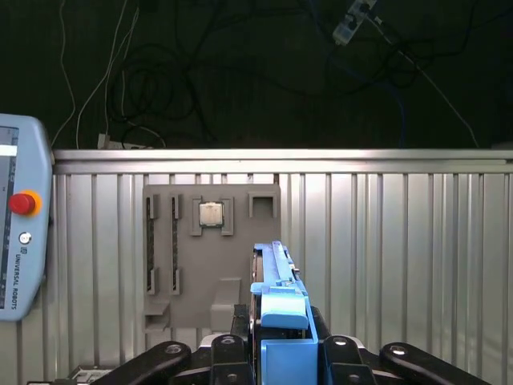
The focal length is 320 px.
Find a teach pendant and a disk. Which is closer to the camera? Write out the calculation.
Teach pendant: pixel (17, 241), depth ~ 44.8 cm
Disk: pixel (277, 301), depth ~ 13.0 cm
Depths: 13.0 < 44.8
Closer: disk
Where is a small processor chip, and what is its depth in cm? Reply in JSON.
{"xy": [211, 214], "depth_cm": 46.4}
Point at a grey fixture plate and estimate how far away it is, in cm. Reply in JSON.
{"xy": [209, 249], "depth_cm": 47.6}
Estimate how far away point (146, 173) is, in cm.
48.4
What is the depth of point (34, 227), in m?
0.45
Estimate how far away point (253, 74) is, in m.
1.32
